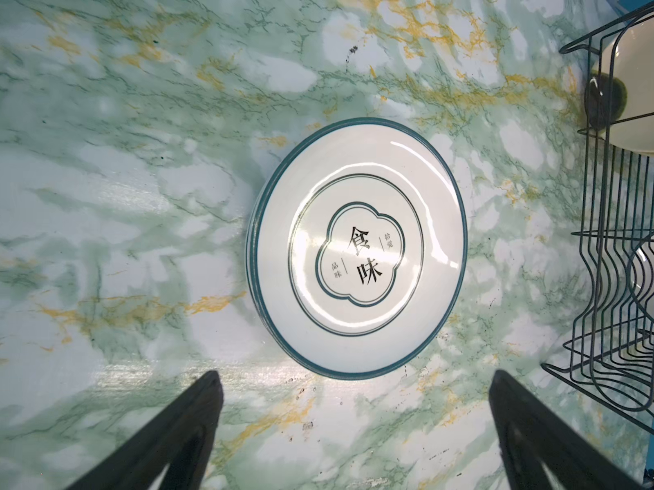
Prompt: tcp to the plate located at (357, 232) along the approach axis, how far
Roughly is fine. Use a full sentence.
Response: Measured along the approach axis, the fingertips are short of the plate located at (357, 232) by 12cm.

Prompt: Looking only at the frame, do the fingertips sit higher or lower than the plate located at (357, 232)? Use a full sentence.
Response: The fingertips are lower in the frame.

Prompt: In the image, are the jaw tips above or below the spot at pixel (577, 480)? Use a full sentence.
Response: In the image, the jaw tips are above the spot at pixel (577, 480).

